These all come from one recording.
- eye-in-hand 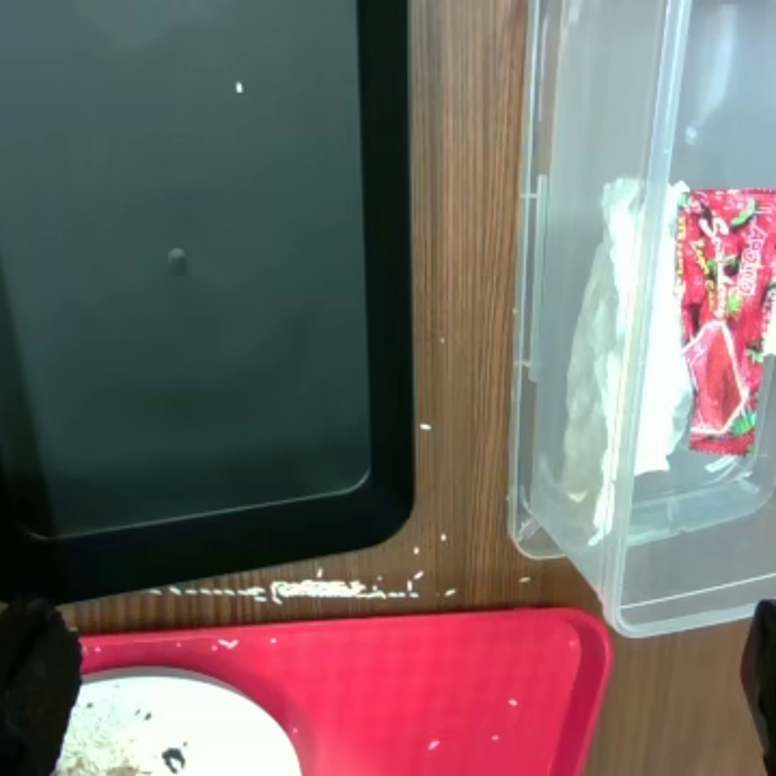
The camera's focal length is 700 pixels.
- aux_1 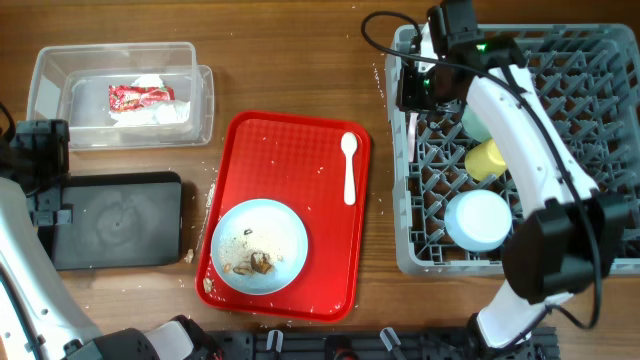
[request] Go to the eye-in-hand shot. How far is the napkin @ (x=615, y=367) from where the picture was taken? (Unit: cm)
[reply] around 29.4 centimeters
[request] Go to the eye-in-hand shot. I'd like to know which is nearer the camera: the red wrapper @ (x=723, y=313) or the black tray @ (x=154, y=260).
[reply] the black tray
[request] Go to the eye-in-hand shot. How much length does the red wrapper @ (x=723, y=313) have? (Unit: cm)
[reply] around 12.9 centimeters
